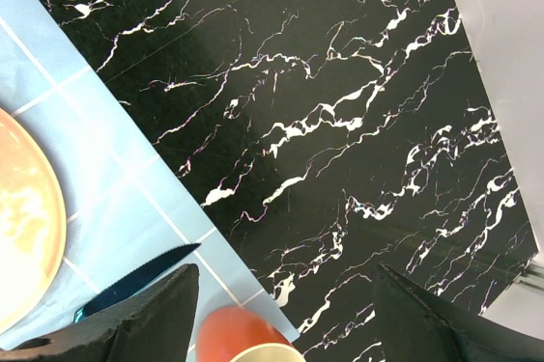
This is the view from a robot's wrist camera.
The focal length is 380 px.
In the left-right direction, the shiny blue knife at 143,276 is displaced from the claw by 13 cm left.
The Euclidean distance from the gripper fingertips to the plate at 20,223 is 24 cm.
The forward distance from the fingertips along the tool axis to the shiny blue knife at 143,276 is 10 cm.
